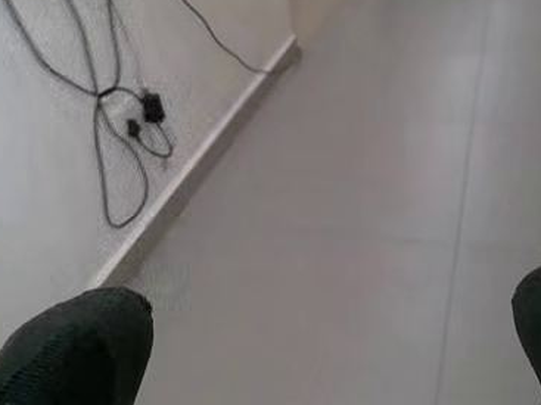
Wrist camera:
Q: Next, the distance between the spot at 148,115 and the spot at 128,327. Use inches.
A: approximately 47.6 inches
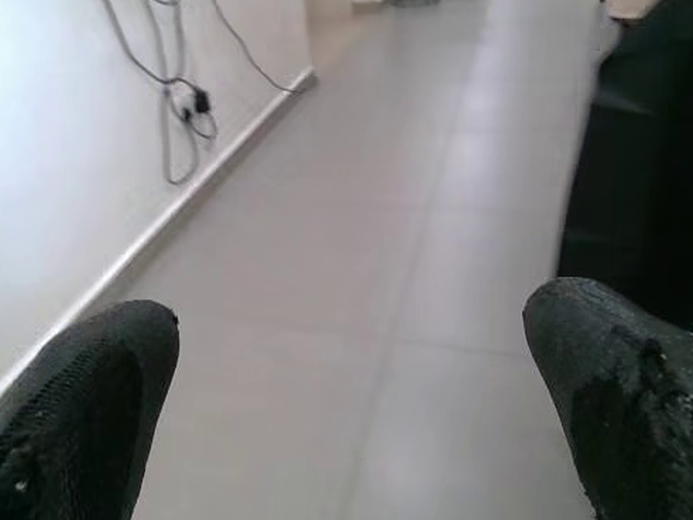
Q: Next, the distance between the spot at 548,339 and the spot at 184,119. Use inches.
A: approximately 59.7 inches
